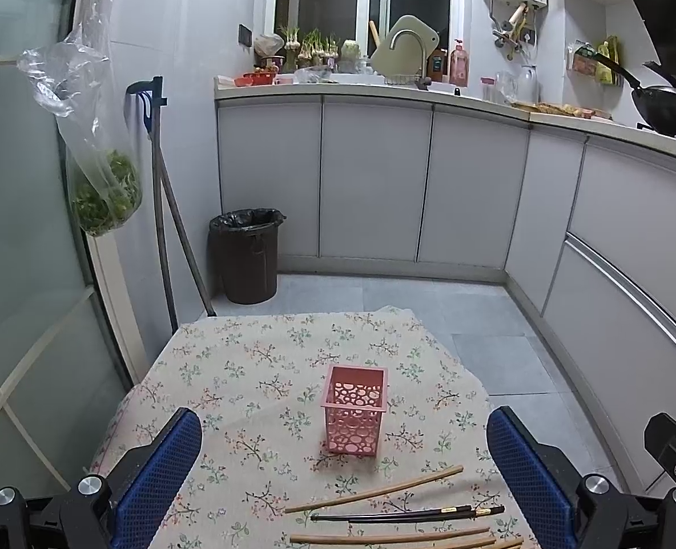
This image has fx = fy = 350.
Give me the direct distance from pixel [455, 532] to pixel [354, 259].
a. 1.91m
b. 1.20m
b. 1.20m

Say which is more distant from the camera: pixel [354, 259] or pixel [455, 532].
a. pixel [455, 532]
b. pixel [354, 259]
b. pixel [354, 259]

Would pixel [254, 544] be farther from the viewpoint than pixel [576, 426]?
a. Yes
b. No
b. No

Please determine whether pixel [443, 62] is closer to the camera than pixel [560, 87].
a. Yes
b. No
b. No

